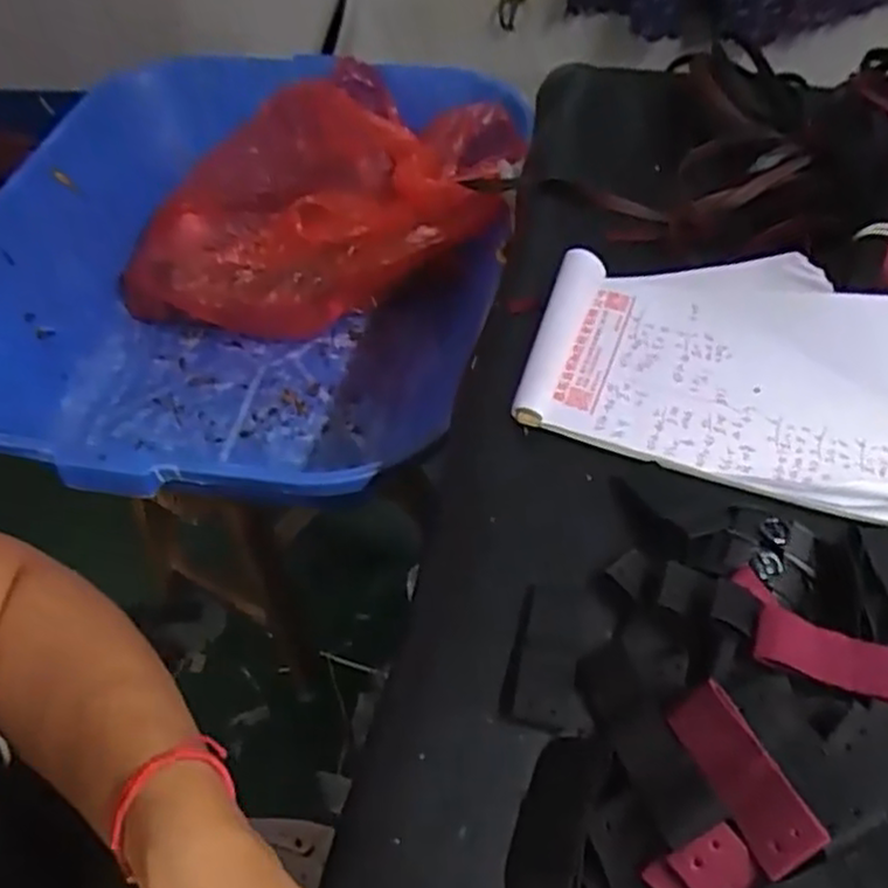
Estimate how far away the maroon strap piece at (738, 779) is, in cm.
29.7
